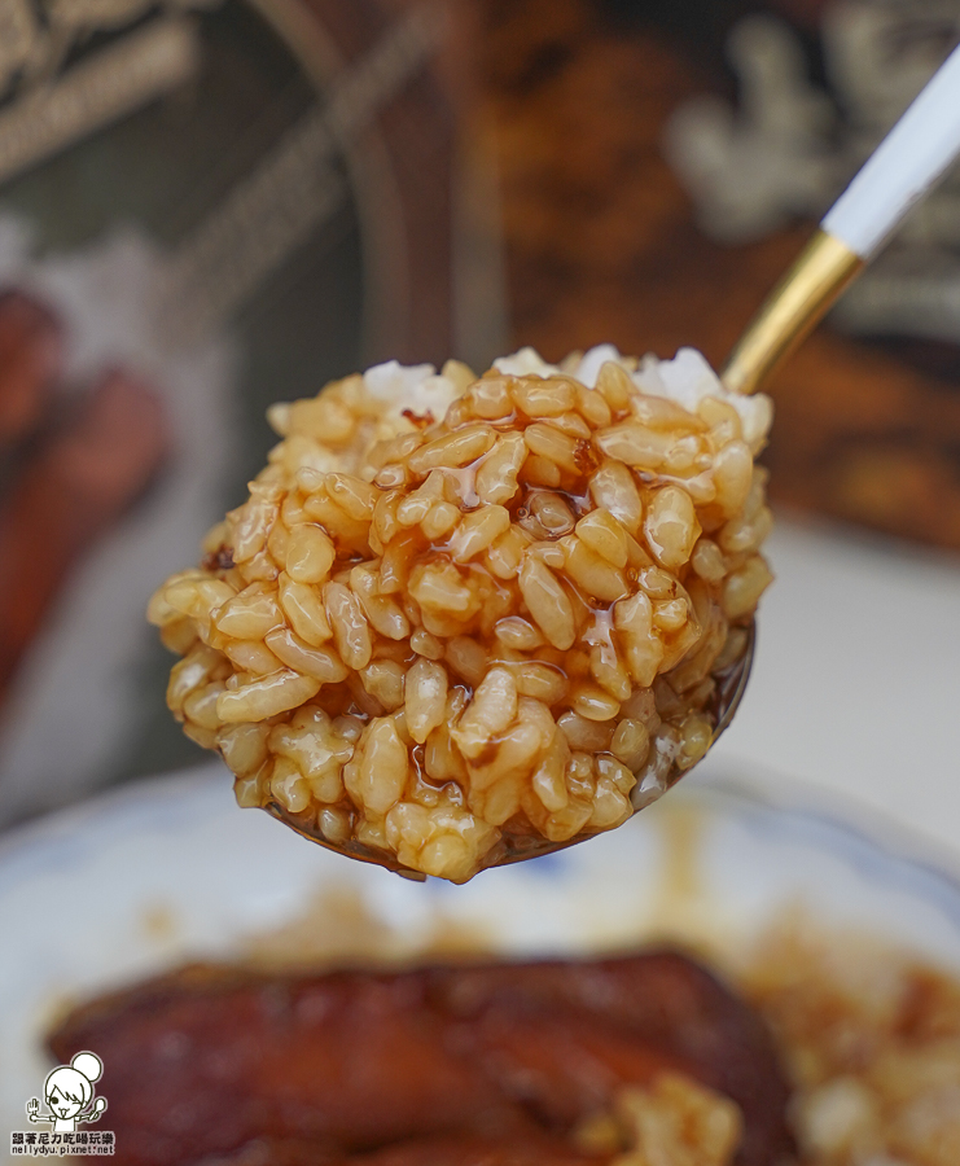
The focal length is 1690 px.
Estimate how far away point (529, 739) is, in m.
0.12
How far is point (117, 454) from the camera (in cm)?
19.6
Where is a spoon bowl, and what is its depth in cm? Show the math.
Position in the image: (530, 842)
Opposite edges: (332, 850), (736, 710)
Size in pixels = √((736 - 332)² + (850 - 710)²) = 428 px
Physical size ≈ 3.4 cm
Distance = focal length · physical size / size in pixels = 1690 · 3.4 / 428 = 13.4 cm
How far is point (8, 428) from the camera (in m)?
0.18
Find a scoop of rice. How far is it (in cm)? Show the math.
Position in the image: (476, 600)
Opposite edges: (196, 740), (766, 429)
Size in pixels = √((766 - 196)² + (740 - 429)²) = 649 px
Physical size ≈ 4.9 cm
Distance = focal length · physical size / size in pixels = 1690 · 4.9 / 649 = 12.8 cm
